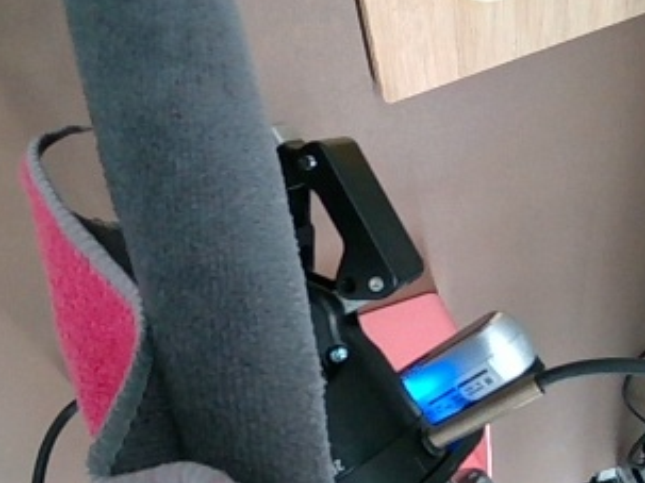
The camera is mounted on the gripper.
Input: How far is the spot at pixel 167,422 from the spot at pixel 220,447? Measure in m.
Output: Approximately 0.013 m.
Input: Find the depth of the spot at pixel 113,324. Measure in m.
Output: Around 0.166 m.
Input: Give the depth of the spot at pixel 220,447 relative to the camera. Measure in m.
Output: Maybe 0.148 m.
